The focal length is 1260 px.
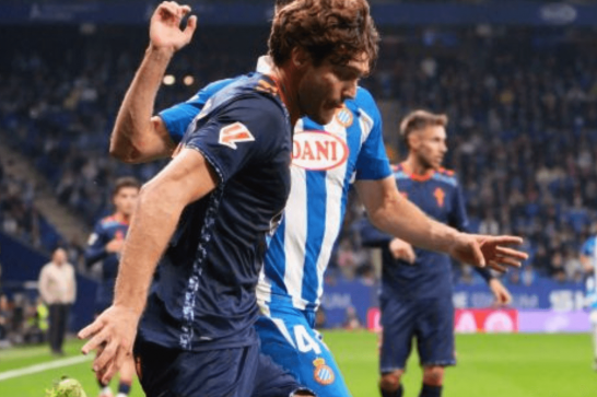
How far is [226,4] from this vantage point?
40945mm

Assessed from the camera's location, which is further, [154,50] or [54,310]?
[54,310]

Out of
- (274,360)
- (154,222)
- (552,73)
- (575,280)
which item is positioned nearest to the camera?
(154,222)

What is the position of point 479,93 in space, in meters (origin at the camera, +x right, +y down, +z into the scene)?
(6.09, -3.53, 42.56)

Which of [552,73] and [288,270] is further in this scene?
[552,73]

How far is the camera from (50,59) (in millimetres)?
43651

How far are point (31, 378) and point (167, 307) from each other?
14.0 m

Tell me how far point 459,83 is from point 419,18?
276cm

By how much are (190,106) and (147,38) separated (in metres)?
40.2

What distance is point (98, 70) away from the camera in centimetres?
4297

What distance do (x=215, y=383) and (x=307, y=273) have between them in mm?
1900

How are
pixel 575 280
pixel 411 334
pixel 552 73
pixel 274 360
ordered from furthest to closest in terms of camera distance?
1. pixel 552 73
2. pixel 575 280
3. pixel 411 334
4. pixel 274 360

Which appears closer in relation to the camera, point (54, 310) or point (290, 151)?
point (290, 151)

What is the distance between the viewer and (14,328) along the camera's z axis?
87.2 ft

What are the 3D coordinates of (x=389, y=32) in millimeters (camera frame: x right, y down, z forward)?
(3208, -5841, 44470)

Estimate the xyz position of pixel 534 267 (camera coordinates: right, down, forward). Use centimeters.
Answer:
(635, 186, 3408)

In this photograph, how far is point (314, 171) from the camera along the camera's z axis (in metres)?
6.08

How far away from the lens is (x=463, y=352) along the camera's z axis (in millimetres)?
23448

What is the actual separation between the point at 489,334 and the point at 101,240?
19396 millimetres

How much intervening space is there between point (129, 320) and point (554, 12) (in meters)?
39.5

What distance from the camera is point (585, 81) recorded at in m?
43.1

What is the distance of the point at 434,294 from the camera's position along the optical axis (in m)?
9.62

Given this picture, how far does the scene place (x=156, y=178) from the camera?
12.2 feet
